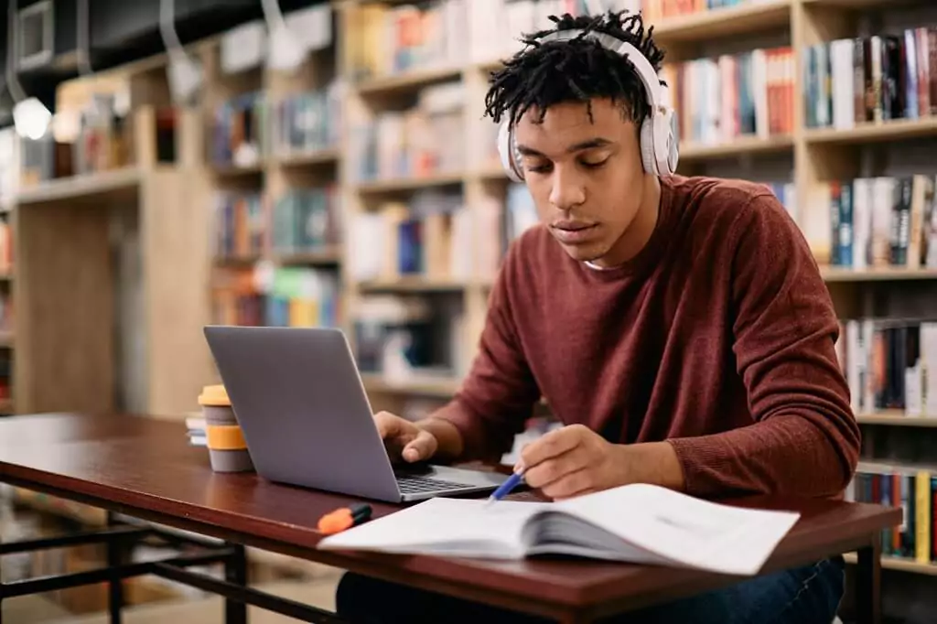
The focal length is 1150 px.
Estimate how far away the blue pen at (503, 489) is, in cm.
124.3
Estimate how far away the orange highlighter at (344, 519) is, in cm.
117.4
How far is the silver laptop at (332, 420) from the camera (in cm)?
138.4
